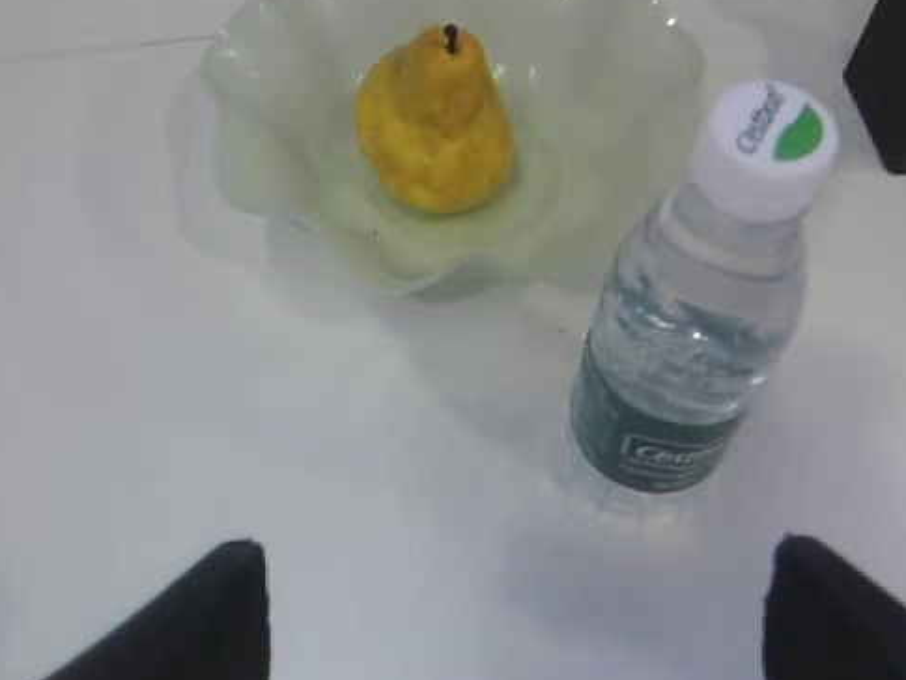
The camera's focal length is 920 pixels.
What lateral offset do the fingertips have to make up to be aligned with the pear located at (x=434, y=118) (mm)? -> 31 millimeters to the left
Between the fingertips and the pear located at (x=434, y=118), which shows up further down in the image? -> the fingertips
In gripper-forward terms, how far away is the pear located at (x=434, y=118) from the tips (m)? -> 0.283 meters
